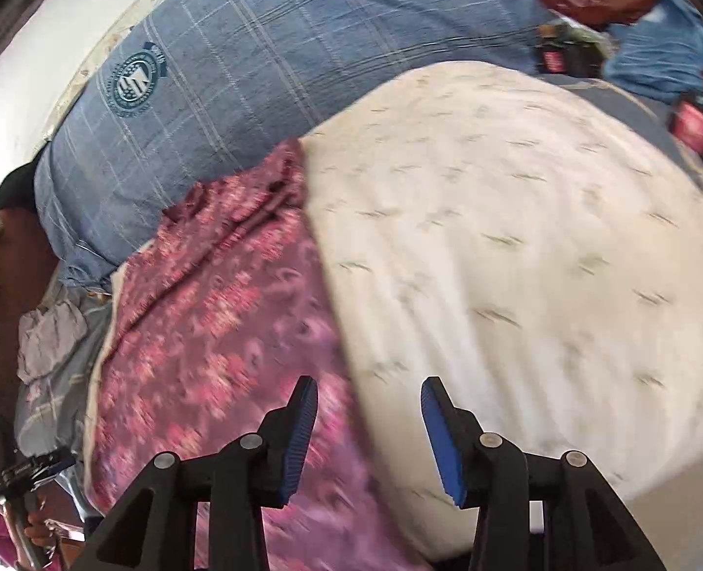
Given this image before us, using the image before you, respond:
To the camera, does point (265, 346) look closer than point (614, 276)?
No

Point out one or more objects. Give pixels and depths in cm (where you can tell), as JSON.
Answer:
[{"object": "floral cloth", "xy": [212, 333], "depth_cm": 25.3}, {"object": "cream cushion", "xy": [531, 264], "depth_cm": 15.9}, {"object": "round emblem", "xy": [134, 85]}]

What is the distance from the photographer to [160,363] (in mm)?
278

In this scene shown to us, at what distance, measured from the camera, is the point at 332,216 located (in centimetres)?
26.4

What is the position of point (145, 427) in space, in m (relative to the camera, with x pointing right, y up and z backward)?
(-0.226, -0.148, -0.245)

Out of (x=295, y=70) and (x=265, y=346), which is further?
(x=295, y=70)

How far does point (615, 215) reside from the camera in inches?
5.50

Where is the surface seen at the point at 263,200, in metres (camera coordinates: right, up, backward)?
(-0.089, 0.087, -0.291)

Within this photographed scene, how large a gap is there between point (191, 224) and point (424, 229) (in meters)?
0.359

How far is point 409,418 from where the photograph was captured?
0.156 m

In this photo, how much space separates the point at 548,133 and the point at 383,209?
0.161 m

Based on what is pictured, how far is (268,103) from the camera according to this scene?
390 mm

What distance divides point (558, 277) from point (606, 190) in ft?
0.278

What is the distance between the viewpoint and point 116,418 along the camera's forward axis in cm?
28.3

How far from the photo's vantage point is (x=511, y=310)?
15.3cm

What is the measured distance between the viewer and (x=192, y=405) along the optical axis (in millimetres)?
226

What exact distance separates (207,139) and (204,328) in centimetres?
33.3

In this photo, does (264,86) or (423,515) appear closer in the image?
(423,515)
